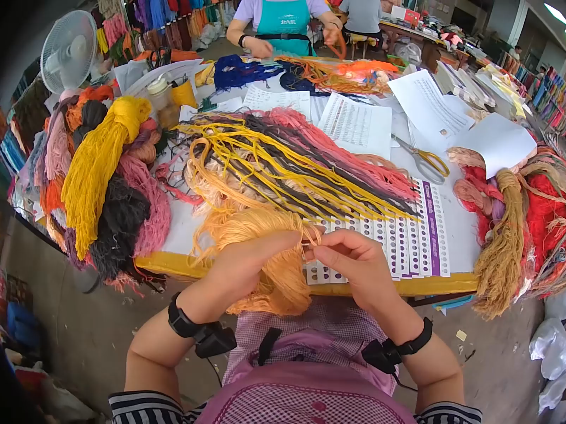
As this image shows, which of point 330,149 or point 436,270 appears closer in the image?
point 436,270

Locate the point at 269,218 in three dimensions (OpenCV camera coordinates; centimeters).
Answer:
(-1.6, 0.8, 25.2)

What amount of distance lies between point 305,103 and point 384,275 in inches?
22.16

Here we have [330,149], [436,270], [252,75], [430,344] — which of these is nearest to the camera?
[430,344]

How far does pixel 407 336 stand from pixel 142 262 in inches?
19.79

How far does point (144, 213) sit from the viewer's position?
1.369 feet

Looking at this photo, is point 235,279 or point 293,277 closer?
point 235,279

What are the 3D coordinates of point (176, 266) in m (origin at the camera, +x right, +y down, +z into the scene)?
(-0.213, 0.107, 0.387)

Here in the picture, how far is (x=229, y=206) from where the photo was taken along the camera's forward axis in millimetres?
423

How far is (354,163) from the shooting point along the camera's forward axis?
1.511 feet

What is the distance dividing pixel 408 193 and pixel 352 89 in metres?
0.443

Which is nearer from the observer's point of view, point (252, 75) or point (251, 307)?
point (251, 307)

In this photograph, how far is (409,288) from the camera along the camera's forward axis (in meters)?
0.339

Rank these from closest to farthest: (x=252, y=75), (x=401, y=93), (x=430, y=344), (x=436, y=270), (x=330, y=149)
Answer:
1. (x=430, y=344)
2. (x=436, y=270)
3. (x=330, y=149)
4. (x=401, y=93)
5. (x=252, y=75)

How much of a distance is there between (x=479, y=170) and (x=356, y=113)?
0.425 meters

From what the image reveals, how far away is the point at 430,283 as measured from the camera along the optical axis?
33.8 cm

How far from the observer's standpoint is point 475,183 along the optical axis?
412 mm

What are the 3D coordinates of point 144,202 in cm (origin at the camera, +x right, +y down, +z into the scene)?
(-31.5, -2.1, 42.3)

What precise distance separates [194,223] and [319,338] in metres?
0.372

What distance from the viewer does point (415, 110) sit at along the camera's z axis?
0.542 metres

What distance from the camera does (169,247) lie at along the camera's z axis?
414mm

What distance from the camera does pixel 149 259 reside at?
0.392m

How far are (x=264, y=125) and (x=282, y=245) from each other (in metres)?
0.377
